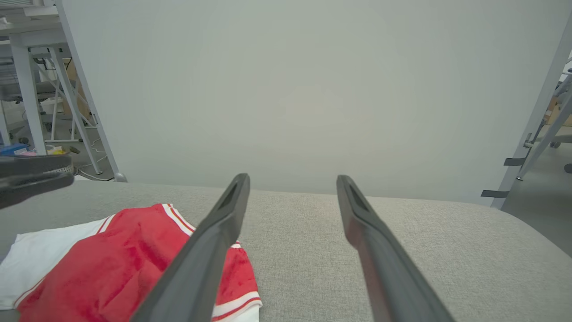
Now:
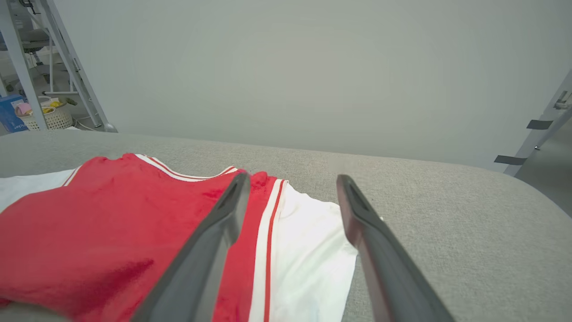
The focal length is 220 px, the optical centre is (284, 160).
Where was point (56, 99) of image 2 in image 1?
[59, 148]
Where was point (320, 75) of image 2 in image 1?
[321, 127]
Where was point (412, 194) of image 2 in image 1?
[414, 230]
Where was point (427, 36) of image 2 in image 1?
[408, 95]
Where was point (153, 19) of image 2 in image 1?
[174, 83]
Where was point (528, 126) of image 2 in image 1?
[504, 163]
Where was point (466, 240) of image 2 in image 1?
[465, 268]
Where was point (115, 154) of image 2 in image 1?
[143, 204]
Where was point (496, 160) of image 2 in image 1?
[482, 194]
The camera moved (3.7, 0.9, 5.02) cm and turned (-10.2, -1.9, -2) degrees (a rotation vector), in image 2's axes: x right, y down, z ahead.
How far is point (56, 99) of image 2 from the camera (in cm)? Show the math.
Match in image 1: (59, 148)
Lens distortion: too large to triangulate
Estimated depth: about 127.2 cm
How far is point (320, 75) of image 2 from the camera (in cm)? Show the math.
Match in image 1: (321, 127)
Lens distortion: small
With the camera's turn undone = (321, 127) rotated by (10.2, 1.9, 2) degrees = (332, 87)
Disparity in x = 332 - 320 = 12 px
Pixels from centre = 332 - 284 = 48 px
Depth = (focal length * move right - pixels from centre * move ahead) / disparity = (220 * 3.7 - 48 * 5.02) / 12 = (814 - 240.96) / 12 = 573.04 / 12 = 47.8 cm
